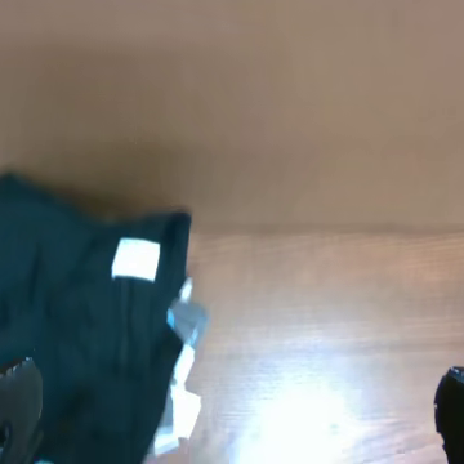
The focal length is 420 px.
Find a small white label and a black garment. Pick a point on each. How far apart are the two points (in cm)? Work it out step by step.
Small white label: at (138, 251), depth: about 34.6 cm
Black garment: at (21, 297), depth: about 34.1 cm
Gap in the image plane: about 10.2 cm
Depth gap = 34.6 - 34.1 = 0.5 cm
Distance = sqrt(gap in the image plane^2 + depth gap^2) = sqrt(10.2^2 + 0.5^2) = 10.2 cm
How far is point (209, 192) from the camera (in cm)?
48.1
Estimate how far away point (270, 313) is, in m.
0.530
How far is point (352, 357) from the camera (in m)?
0.512
